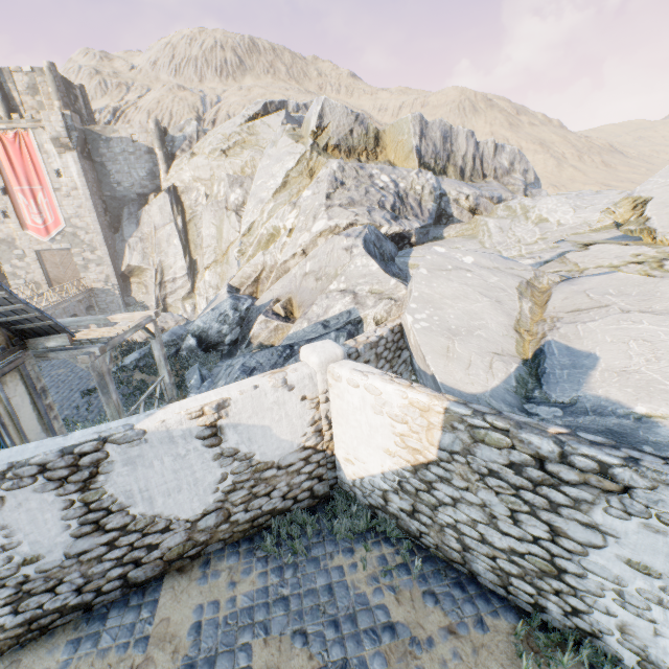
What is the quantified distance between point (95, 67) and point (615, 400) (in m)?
113

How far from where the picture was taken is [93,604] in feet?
17.4

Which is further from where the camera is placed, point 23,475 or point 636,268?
point 636,268

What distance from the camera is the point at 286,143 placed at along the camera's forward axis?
2358 centimetres

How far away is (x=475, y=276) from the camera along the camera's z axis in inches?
310

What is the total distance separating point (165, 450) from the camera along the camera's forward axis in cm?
515

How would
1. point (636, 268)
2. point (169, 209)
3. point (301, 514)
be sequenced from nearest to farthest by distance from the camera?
point (301, 514) → point (636, 268) → point (169, 209)

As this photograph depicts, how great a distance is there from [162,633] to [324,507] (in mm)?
3115

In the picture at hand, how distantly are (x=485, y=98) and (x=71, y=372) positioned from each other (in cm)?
7917

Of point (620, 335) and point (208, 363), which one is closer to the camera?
point (620, 335)

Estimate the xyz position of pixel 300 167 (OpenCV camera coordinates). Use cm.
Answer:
(-232, -1138, 2283)

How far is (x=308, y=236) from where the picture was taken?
46.0ft

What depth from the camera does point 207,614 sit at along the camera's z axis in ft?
16.9

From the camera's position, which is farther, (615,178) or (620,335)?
(615,178)

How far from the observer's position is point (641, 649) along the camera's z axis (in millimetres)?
3953

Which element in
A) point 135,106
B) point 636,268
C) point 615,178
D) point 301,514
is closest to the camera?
point 301,514

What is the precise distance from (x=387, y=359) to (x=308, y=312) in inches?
150

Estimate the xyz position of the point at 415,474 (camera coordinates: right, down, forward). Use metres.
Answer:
(1.31, 2.26, 5.42)

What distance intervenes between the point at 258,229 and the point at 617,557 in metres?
23.7

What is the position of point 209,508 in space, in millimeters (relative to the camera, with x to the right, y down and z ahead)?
(-2168, 3020, 5805)

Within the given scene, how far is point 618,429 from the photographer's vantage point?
414 cm

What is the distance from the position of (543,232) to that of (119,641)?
15.3 meters

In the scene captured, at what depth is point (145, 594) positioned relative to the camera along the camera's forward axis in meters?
5.48
